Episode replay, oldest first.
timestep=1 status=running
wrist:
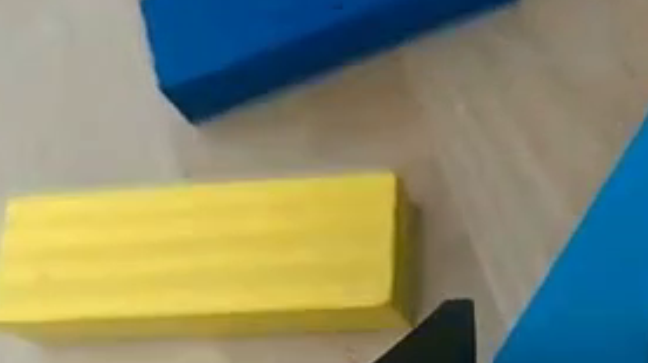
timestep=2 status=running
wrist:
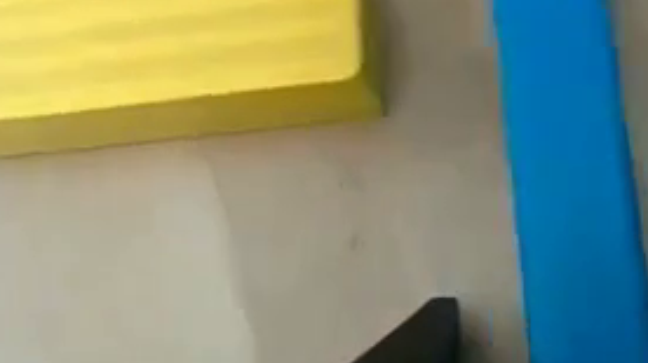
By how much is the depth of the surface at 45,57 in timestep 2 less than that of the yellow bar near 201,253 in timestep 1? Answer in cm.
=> 2.2 cm.
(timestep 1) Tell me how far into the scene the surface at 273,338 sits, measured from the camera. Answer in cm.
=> Approx. 13.8 cm.
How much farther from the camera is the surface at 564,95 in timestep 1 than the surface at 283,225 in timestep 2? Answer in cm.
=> 2.9 cm.
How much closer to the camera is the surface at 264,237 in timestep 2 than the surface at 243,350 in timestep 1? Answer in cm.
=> 2.9 cm.
